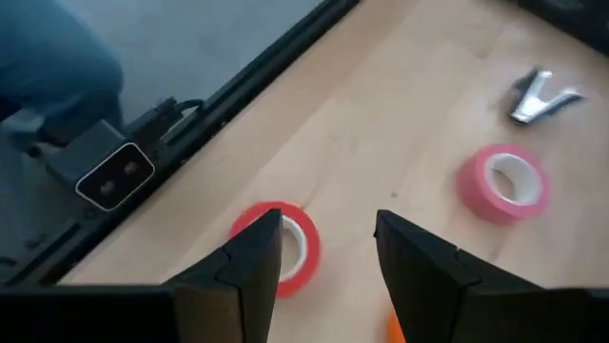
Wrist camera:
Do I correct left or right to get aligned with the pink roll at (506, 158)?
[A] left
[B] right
B
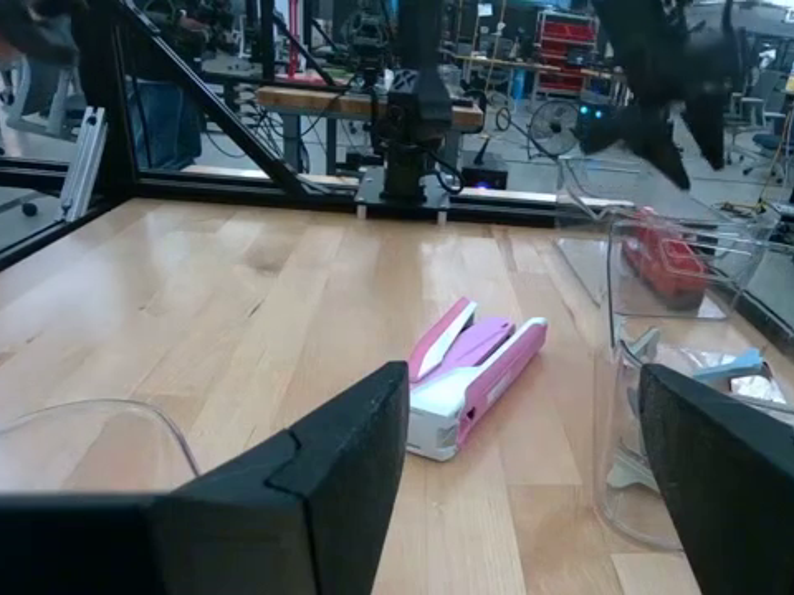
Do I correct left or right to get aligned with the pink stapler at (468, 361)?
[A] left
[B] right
A
